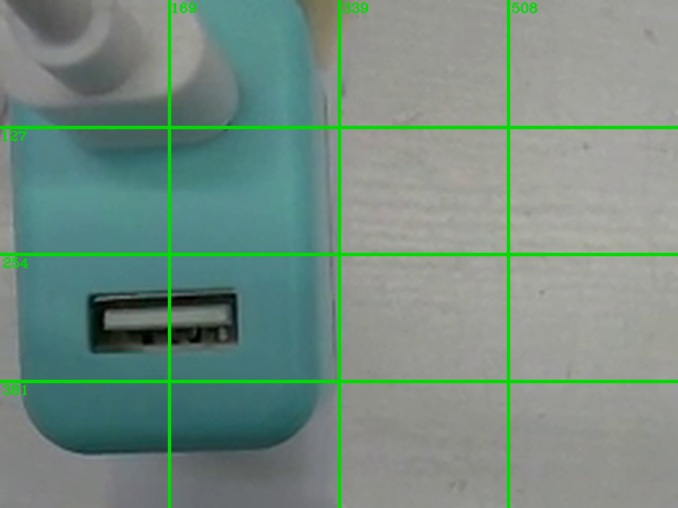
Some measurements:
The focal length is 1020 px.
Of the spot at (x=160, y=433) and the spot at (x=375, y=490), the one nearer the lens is the spot at (x=160, y=433).
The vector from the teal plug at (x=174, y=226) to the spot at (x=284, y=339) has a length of 16 millimetres.
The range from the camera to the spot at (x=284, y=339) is 104 millimetres.
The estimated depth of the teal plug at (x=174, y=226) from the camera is 103 millimetres.
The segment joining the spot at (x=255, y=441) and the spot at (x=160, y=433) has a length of 10 millimetres.
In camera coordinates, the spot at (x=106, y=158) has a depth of 102 millimetres.
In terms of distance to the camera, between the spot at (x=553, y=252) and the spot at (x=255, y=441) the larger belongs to the spot at (x=553, y=252).
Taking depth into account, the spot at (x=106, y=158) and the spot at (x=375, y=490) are 124 millimetres apart.
